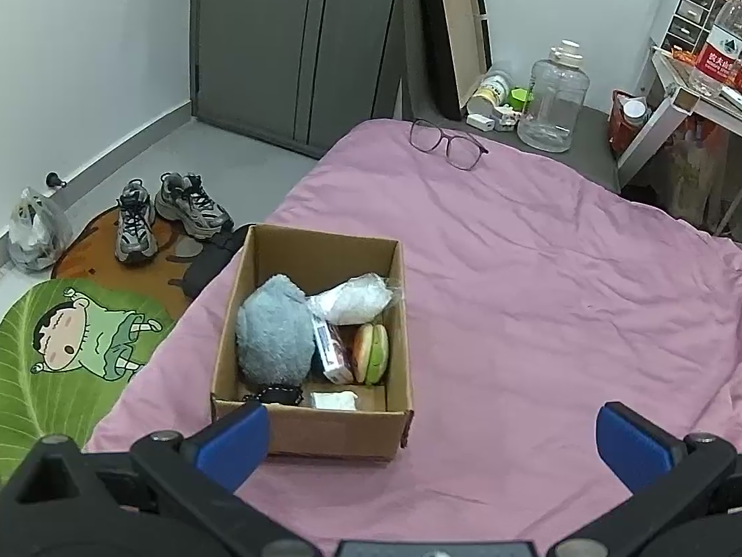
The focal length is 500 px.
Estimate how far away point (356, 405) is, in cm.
45.0
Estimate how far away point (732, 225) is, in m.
1.186
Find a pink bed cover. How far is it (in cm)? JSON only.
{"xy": [554, 297], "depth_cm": 63.8}
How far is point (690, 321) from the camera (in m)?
0.652
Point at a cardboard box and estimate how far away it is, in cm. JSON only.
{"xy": [318, 261], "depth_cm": 52.0}
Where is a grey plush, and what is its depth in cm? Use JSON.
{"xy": [273, 331], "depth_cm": 42.4}
